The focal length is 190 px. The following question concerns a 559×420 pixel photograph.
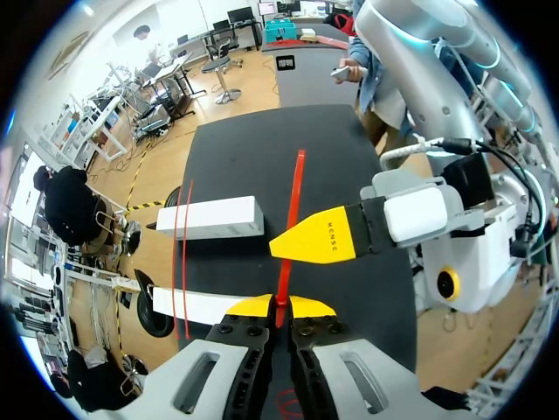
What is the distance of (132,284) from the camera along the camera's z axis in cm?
113.0

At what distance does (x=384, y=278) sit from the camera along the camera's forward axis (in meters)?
0.414

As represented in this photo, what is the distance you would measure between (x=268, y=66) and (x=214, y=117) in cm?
147.3

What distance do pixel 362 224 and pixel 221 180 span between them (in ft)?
1.825

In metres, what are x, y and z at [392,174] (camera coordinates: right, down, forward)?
(0.068, -0.026, 0.099)

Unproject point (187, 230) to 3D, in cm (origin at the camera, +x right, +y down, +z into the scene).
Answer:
(-24.4, 3.6, 42.4)

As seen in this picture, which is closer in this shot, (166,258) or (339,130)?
(339,130)

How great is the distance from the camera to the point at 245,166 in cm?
58.1

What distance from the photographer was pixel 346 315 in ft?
1.289

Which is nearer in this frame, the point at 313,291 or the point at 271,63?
the point at 313,291

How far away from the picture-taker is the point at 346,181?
52.7 cm

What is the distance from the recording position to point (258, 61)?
8.107 feet

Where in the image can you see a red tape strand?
(293,211)

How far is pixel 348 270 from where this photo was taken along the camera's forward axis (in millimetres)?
434

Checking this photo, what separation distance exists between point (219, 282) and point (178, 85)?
10.137ft

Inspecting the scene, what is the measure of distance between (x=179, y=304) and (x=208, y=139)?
606 millimetres

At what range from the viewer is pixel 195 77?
2590 millimetres

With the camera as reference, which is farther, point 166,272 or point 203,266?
point 166,272
